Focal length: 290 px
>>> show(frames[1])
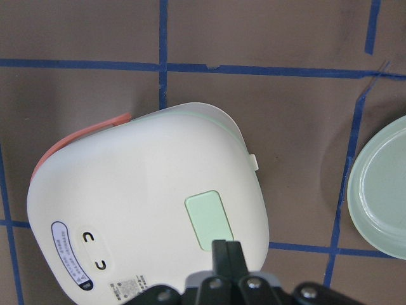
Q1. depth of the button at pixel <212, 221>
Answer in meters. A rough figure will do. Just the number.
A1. 0.21

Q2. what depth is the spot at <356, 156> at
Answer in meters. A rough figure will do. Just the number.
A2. 0.38

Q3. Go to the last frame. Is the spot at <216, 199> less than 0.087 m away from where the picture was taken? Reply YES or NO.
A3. NO.

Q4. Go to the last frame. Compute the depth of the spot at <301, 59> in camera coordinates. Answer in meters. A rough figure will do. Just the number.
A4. 0.35

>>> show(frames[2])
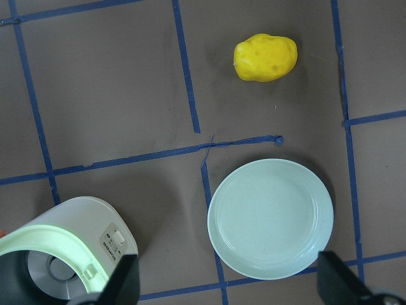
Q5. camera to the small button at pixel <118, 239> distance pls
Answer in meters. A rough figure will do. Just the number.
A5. 0.41

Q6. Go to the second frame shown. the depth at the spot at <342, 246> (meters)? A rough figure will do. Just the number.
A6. 0.50

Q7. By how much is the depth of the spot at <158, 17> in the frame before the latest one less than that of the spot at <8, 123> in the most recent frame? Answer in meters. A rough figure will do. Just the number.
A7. 0.11

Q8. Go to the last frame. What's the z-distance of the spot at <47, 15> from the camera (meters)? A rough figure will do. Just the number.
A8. 0.44

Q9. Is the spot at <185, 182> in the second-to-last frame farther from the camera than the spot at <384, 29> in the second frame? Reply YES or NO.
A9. NO.

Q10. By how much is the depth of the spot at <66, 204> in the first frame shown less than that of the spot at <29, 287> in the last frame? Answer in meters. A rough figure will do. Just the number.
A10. 0.21

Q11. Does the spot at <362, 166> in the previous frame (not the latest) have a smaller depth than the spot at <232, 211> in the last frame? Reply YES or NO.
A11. YES.

